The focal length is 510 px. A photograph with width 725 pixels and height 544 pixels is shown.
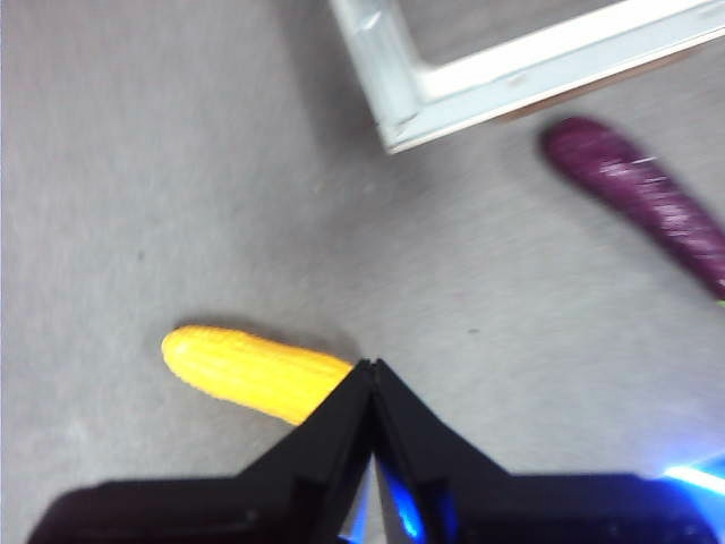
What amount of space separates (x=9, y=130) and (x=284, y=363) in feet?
0.945

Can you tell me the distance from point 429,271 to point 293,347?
0.103 metres

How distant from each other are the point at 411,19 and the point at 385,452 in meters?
0.351

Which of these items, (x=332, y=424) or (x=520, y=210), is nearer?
(x=332, y=424)

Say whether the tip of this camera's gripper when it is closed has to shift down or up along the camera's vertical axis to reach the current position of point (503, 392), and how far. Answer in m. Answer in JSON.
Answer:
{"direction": "down", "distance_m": 0.047}

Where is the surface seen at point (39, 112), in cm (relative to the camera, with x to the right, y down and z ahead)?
(-25.1, -12.1, 39.0)

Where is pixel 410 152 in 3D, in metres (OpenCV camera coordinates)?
(0.028, -0.084, 0.359)

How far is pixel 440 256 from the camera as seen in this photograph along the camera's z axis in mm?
347

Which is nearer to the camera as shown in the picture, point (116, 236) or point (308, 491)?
point (308, 491)

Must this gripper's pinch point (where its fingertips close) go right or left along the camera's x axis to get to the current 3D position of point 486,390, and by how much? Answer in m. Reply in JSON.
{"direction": "right", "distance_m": 0.074}

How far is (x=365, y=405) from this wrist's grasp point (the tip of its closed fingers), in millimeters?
18

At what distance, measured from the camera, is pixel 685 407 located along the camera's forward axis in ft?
1.051

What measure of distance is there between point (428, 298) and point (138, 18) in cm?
30.6

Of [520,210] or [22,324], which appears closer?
[520,210]

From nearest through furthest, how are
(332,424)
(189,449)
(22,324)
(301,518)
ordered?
(301,518), (332,424), (189,449), (22,324)

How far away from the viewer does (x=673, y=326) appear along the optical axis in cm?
32.7

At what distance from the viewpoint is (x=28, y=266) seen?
37.4 cm

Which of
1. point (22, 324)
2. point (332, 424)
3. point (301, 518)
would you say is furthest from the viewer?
point (22, 324)

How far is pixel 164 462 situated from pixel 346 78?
294 millimetres

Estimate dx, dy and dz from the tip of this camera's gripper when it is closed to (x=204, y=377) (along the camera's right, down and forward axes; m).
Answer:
(-0.101, 0.034, 0.187)

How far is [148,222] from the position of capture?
0.370m

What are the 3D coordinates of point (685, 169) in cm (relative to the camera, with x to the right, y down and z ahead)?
(20.7, -6.8, 34.0)

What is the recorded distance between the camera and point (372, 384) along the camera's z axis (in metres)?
0.113

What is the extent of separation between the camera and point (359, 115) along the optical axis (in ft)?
1.200

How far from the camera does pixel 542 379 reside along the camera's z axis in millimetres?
330

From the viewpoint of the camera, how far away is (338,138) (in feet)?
1.197

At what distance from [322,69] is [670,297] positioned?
282 mm
